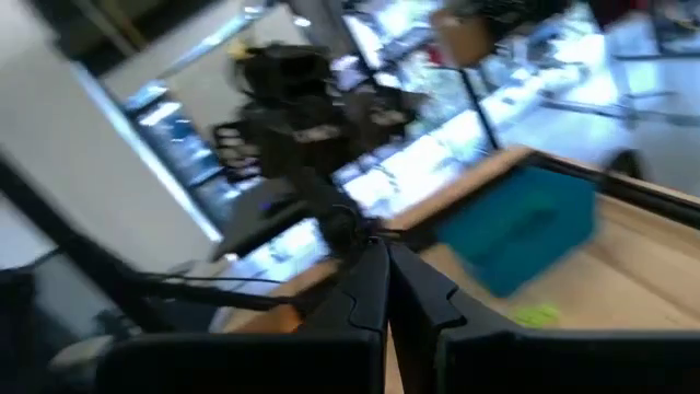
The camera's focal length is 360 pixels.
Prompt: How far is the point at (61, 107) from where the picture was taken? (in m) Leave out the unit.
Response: 2.86

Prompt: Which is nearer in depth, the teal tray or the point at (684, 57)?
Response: teal tray

